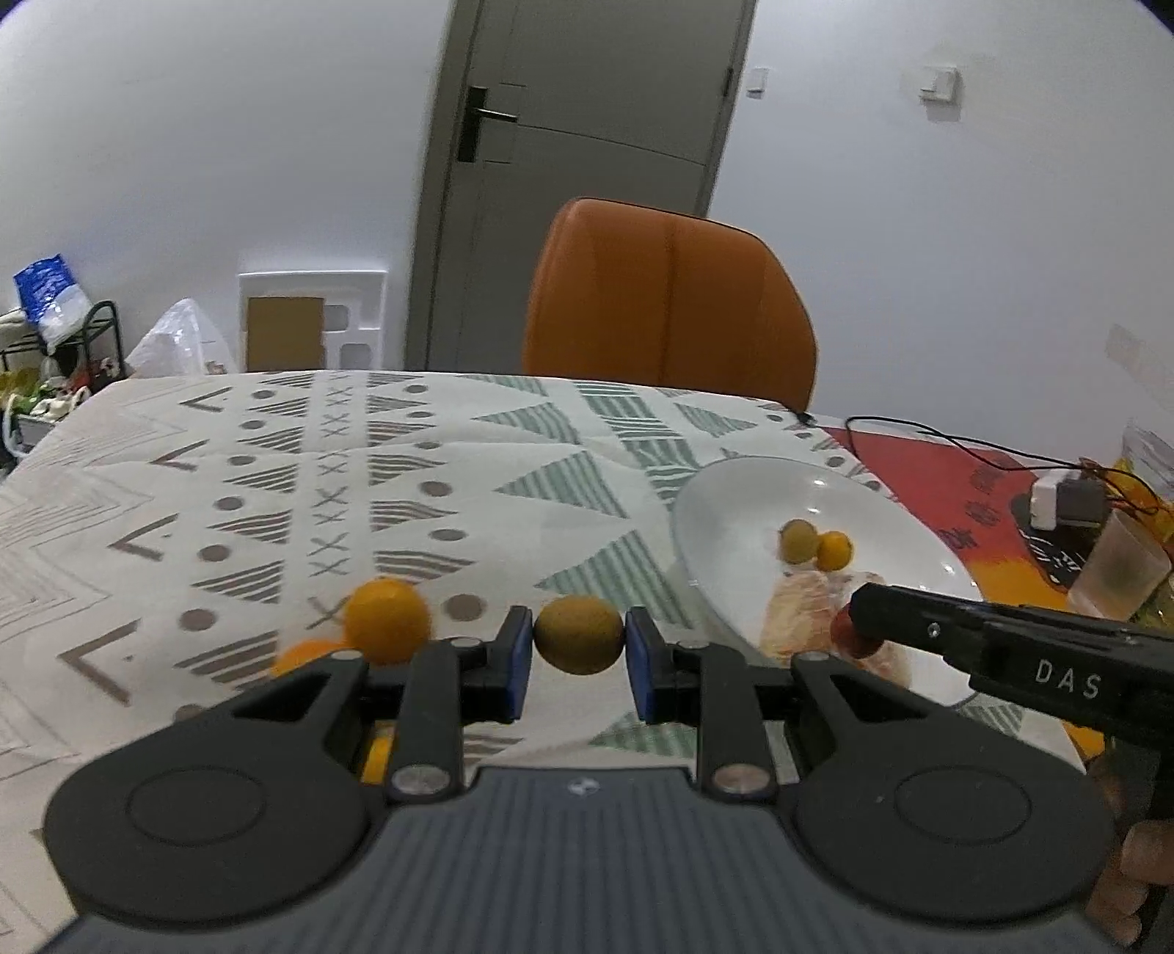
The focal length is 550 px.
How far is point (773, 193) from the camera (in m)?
1.27
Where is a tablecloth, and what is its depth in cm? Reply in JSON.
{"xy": [293, 478], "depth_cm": 29.5}
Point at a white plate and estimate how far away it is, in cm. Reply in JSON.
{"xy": [725, 497], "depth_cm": 32.3}
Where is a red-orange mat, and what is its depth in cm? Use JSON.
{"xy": [945, 478], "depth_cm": 51.9}
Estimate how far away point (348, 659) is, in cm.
9.3
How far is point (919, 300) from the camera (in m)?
0.88
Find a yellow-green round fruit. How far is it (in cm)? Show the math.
Pixel: (578, 636)
Edge pixels: (578, 595), (578, 675)
Apparent size = 675 − 595 = 80 px
Physical size ≈ 2.1 cm
Depth = focal length × physical size ÷ apparent size = 550 × 2.1 ÷ 80 = 14.4 cm
